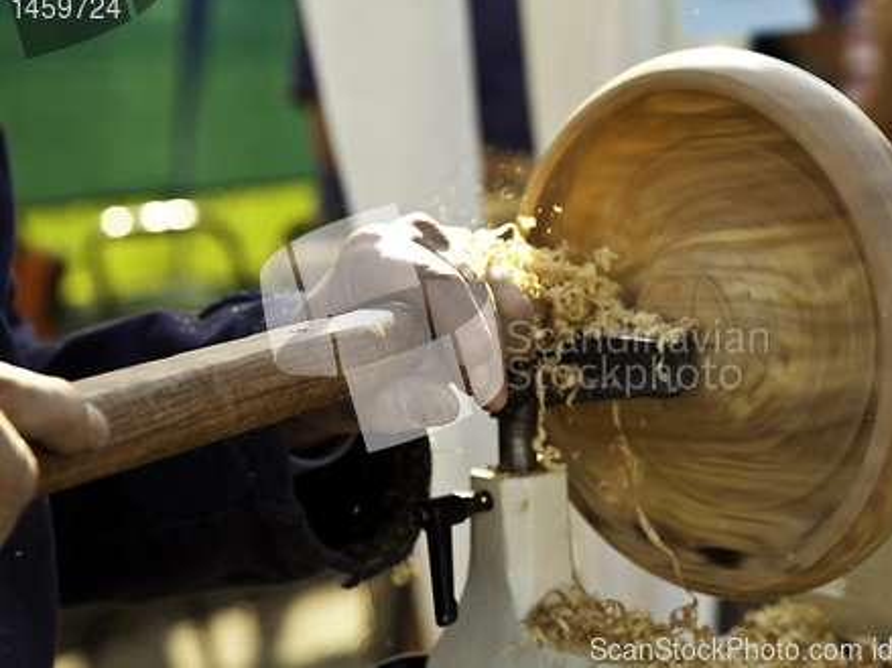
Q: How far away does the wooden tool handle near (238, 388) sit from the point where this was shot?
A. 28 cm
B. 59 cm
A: B
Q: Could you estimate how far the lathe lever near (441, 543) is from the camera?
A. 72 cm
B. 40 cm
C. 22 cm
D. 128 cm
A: A
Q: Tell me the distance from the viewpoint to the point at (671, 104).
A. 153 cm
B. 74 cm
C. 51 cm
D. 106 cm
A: B
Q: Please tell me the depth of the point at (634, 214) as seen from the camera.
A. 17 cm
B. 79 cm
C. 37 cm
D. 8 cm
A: B
